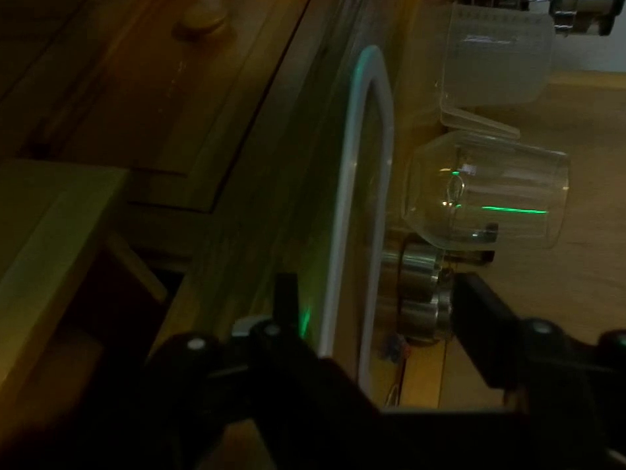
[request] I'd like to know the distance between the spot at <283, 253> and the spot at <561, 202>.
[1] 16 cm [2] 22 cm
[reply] [2] 22 cm
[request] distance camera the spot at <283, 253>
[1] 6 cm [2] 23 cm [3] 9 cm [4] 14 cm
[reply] [2] 23 cm
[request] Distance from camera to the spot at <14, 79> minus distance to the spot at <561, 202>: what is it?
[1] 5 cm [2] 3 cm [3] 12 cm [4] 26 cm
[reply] [3] 12 cm
